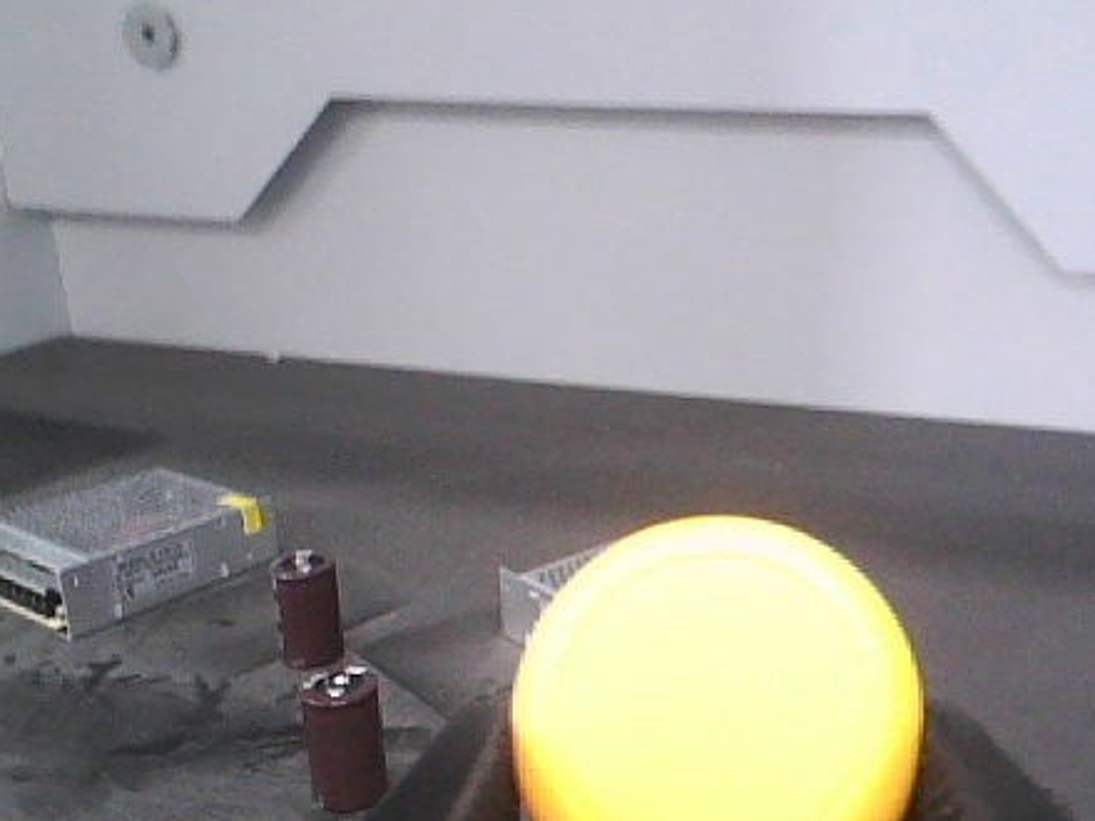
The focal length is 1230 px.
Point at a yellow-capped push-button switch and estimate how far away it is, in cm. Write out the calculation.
Pixel: (717, 710)
Opposite edges: (513, 727), (922, 727)
Span in the image = 922 - 513 = 409 px
Real span ≈ 3.7 cm
Depth = focal length · real span / span in the image = 1230 · 3.7 / 409 = 11.1 cm
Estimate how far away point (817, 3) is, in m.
0.903
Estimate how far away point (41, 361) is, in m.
1.158
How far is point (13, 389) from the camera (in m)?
1.077
